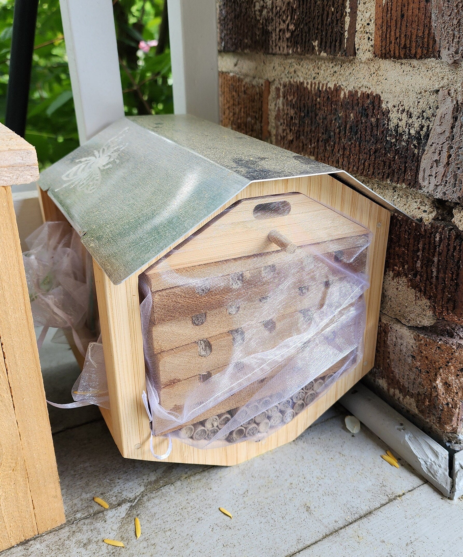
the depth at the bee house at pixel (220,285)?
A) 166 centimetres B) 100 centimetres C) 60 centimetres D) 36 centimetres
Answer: C
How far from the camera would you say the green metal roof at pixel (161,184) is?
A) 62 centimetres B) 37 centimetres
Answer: A
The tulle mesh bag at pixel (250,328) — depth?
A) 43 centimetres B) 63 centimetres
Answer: B
